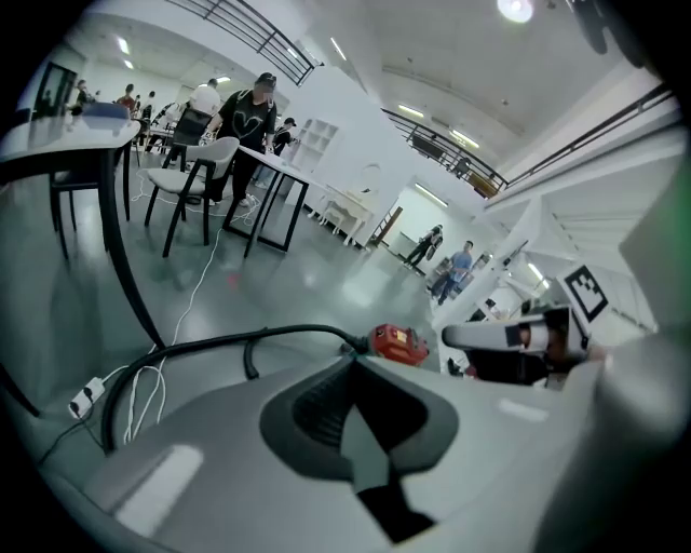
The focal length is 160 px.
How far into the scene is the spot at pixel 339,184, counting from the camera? 120.5 inches, roughly.
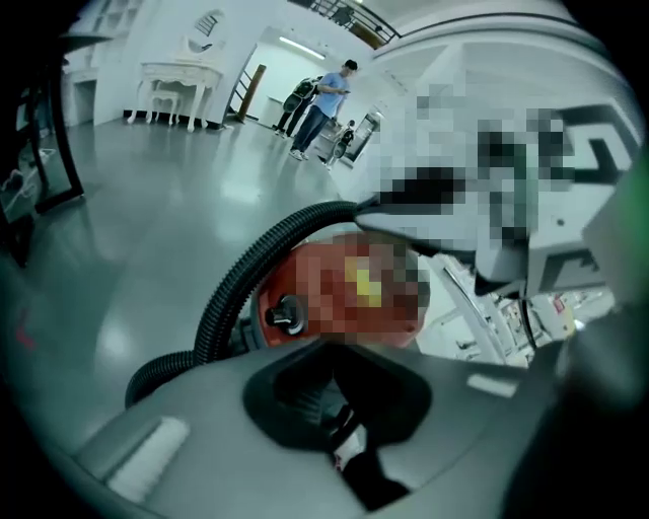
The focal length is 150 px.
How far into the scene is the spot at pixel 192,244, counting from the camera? 19.6 inches, roughly.
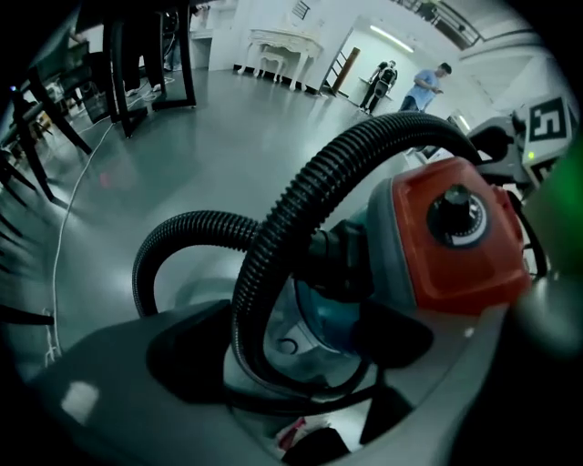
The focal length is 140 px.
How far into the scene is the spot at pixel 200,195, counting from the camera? 15.8 inches, roughly.
